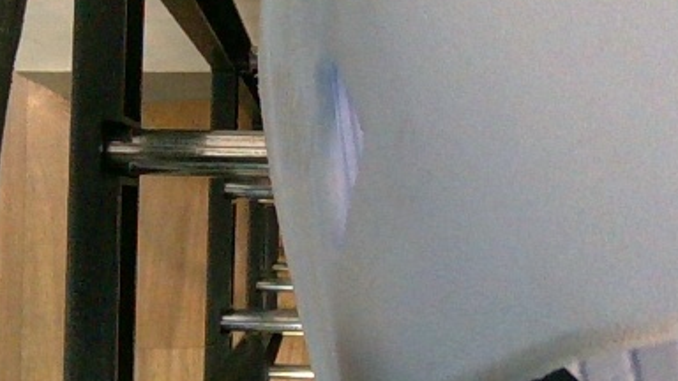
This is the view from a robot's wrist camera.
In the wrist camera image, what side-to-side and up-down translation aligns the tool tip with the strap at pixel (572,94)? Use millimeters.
right 22 millimetres, up 39 millimetres

